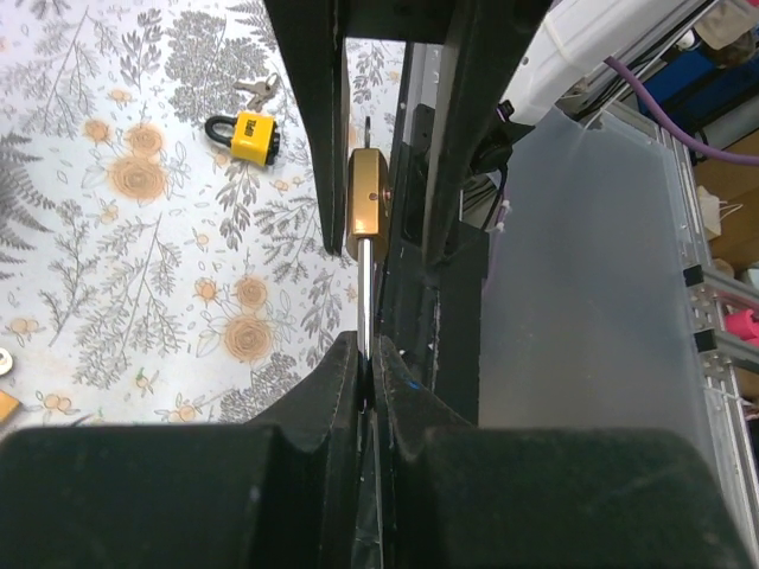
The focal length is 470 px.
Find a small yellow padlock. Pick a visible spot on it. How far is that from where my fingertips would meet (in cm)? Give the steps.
Where the fingertips would meet: pixel (365, 345), depth ≈ 14.9 cm
Small yellow padlock: pixel (254, 141), depth ≈ 43.7 cm
Forward = object depth − fingertip depth = 43.7 − 14.9 = 28.8 cm
Right of the fingertips ≈ -10.8 cm
Down from the fingertips ≈ -15.7 cm
Total distance = √(forward² + right² + down²) = √(28.8² + (-10.8)² + (-15.7)²) = 34.5 cm
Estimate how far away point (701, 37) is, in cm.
136.0
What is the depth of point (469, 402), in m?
0.469
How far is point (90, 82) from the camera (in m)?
0.419
